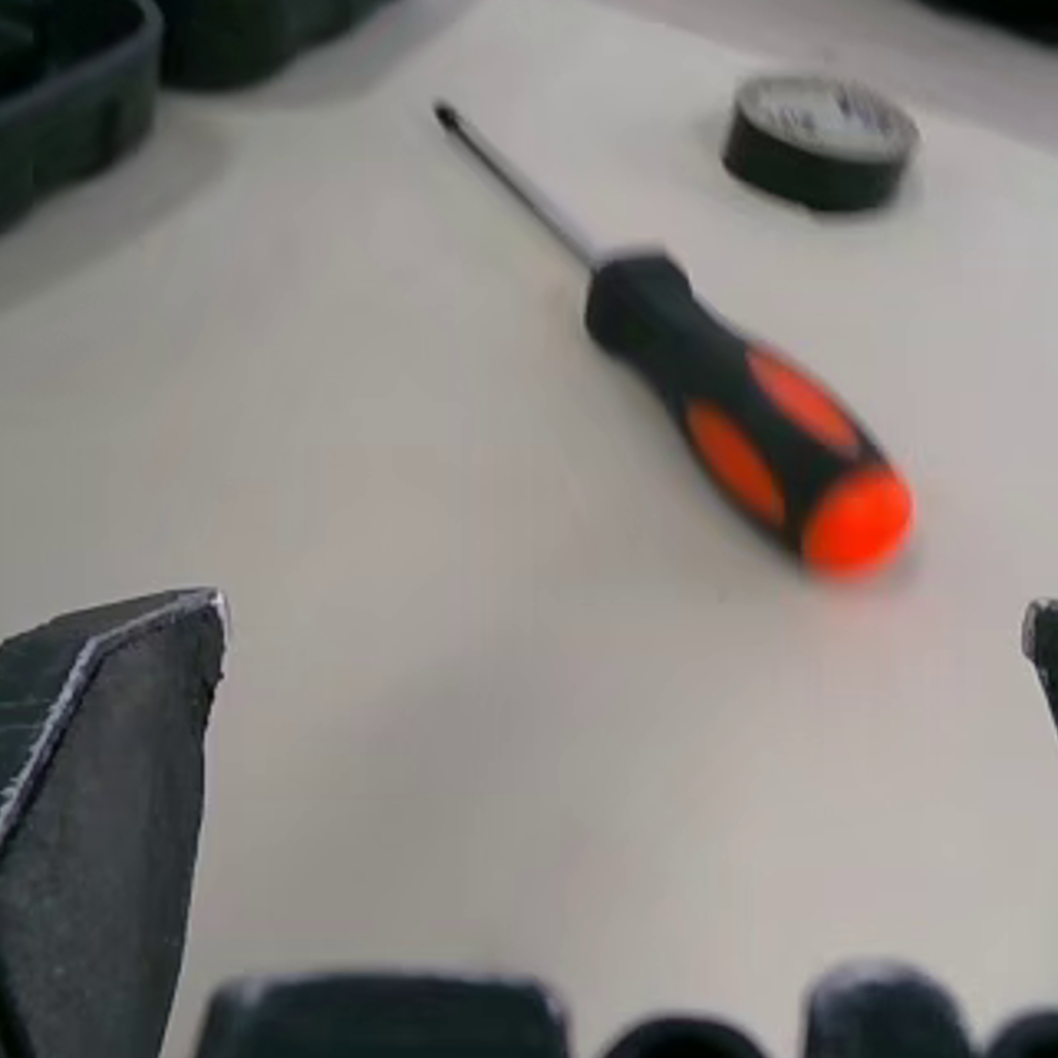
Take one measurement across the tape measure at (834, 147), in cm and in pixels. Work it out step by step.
Real size ≈ 4.9 cm
Edge pixels: (736, 115), (905, 171)
Size in pixels = √((905 - 736)² + (171 - 115)²) = 178 px
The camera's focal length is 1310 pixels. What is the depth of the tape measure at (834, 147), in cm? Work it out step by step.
Distance = focal length · real size / size in pixels = 1310 · 4.9 / 178 = 36.1 cm
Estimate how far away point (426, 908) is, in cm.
17.0
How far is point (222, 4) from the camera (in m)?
0.322
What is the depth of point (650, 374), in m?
0.263
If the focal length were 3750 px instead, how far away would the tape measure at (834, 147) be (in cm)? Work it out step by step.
Distance = focal length · real size / size in pixels = 3750 · 4.9 / 178 = 103.2 cm
